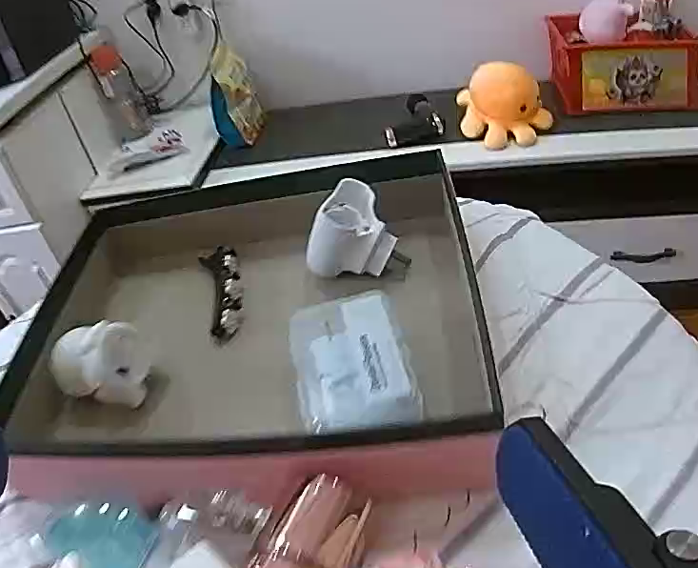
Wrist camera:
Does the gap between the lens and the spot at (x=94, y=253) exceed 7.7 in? yes
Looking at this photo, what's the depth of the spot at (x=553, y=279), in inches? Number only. 14.4
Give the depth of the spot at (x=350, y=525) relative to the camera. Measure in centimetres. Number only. 24.2
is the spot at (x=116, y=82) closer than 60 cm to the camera no
